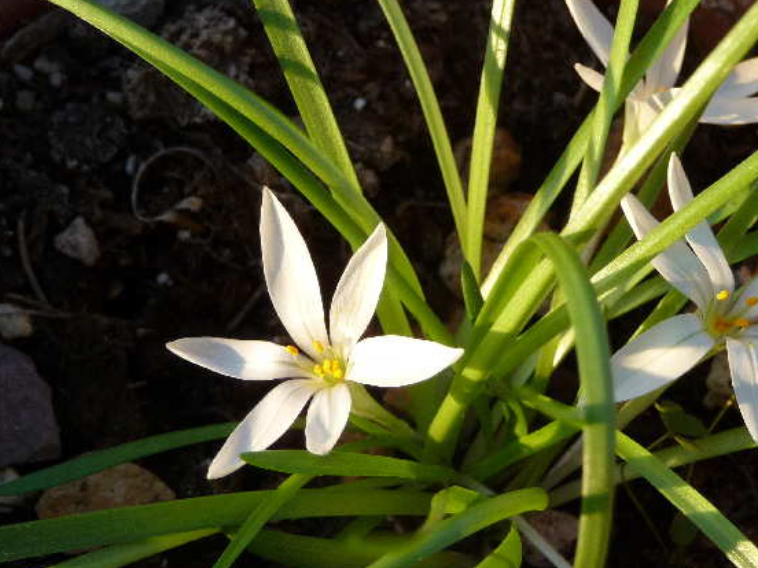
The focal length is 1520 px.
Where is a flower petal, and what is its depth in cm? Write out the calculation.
Position in the image: (291, 276)
Opposite edges: (264, 188), (315, 358)
Span in the image = √((315 - 264)² + (358 - 188)²) = 177 px
Real span ≈ 2.3 cm
Distance = focal length · real span / span in the image = 1520 · 2.3 / 177 = 19.8 cm
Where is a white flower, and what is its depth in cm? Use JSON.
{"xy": [733, 325], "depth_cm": 20.2}
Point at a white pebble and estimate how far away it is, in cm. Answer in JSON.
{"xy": [0, 320], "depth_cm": 24.7}
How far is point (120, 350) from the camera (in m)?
0.248
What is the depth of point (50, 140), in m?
0.262
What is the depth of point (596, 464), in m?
0.163
